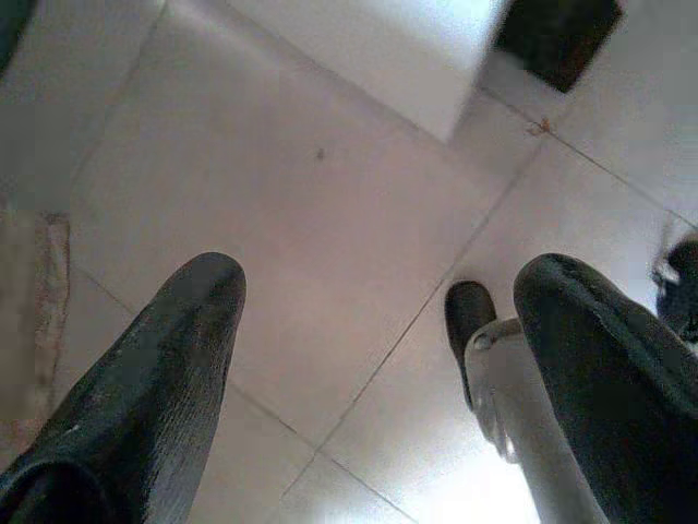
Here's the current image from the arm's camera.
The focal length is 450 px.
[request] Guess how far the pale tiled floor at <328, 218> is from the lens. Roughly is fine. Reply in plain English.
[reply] Estimated at 64 cm.
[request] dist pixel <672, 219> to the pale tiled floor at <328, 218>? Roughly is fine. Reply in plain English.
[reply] Around 45 cm, point to point.
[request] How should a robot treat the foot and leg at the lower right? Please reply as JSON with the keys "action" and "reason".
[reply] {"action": "Do not grasp it; keep clear and move slowly nearby", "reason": "It appears to belong to a person, who could be hurt or could move suddenly"}
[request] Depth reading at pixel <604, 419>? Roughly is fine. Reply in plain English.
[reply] Pixel <604, 419> sits about 7 cm away.
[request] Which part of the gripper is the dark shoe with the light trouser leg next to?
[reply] The shoe is right next to the gripper's right finger, just to the left of its tip.
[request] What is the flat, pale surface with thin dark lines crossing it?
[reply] It is a tiled floor, and the dark lines are the joints between the tiles.
